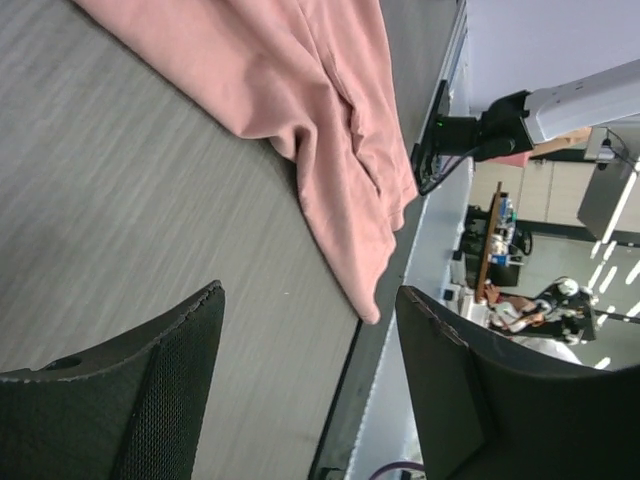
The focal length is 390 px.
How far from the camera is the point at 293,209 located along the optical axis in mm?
299

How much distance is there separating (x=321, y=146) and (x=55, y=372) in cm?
23.7

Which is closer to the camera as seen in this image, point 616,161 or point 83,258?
point 83,258

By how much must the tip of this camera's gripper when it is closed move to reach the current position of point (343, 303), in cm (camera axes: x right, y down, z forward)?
(2.7, 4.7, 26.7)

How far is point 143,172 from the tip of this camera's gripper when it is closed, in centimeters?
9.7

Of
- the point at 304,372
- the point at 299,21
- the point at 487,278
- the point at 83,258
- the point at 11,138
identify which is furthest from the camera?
the point at 487,278

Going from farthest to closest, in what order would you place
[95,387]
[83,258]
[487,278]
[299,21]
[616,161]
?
[487,278] → [616,161] → [299,21] → [83,258] → [95,387]

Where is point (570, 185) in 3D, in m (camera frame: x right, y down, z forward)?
(2.605, -0.593, 4.059)

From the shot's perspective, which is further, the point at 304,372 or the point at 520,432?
the point at 304,372

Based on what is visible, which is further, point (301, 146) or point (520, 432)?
point (301, 146)

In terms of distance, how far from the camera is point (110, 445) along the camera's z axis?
0.067m

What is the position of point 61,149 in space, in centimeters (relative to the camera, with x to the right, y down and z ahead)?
(-9.7, -3.5, 14.5)

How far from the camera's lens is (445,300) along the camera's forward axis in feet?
3.280

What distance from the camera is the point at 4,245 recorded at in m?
0.134

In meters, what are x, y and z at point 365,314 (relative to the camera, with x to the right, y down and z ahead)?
(0.050, 0.081, 0.441)

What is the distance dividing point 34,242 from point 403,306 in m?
0.135

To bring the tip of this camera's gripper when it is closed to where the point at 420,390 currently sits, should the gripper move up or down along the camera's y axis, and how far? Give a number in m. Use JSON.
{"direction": "down", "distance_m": 0.026}

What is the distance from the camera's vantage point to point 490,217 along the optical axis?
3075 millimetres

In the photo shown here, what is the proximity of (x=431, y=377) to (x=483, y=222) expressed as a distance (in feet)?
11.004

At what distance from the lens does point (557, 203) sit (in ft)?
13.310

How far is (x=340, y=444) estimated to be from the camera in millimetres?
466

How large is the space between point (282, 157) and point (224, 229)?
0.073 meters

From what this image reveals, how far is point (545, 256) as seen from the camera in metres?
4.138

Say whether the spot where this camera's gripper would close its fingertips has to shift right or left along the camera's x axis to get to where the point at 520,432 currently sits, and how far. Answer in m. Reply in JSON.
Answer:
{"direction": "right", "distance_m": 0.035}

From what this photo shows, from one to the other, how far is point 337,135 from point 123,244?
161mm

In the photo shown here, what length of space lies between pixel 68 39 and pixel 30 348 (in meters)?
0.115

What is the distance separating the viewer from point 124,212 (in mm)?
173
